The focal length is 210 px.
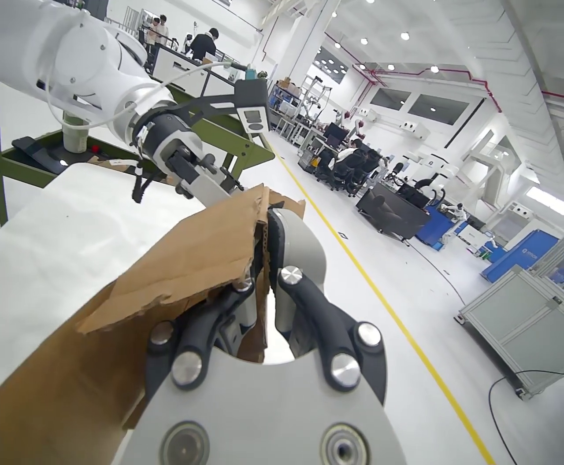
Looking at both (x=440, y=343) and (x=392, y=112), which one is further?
(x=392, y=112)

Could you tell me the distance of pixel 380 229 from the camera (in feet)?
12.20

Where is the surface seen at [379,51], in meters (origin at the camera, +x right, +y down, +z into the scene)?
(3.651, -5.939, 6.887)

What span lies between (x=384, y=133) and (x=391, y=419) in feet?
28.88

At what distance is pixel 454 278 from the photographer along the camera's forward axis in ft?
12.28

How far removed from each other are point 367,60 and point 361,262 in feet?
29.34

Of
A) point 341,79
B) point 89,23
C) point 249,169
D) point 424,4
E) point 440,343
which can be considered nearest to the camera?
point 89,23

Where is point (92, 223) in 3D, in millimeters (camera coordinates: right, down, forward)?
(-320, -3, 373)

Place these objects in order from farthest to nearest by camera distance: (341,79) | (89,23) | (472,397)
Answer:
(341,79) > (472,397) > (89,23)

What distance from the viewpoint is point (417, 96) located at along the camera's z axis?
280.37 inches

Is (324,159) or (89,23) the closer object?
(89,23)

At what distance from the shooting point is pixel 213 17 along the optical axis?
6280mm

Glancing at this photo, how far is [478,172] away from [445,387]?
7.46 metres

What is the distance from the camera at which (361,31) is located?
21.197ft

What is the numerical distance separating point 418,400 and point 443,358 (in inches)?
27.24

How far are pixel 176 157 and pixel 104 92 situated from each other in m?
0.11

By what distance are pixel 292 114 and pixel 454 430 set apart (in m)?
7.13

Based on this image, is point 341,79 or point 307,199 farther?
point 341,79

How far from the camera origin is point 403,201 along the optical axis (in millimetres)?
3498

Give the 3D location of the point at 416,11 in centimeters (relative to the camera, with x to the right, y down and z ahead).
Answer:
(344.6, -512.4, 457.4)

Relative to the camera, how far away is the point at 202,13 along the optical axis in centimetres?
613.1

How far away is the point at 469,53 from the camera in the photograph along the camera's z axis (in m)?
4.71

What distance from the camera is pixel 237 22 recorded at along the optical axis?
6.50m
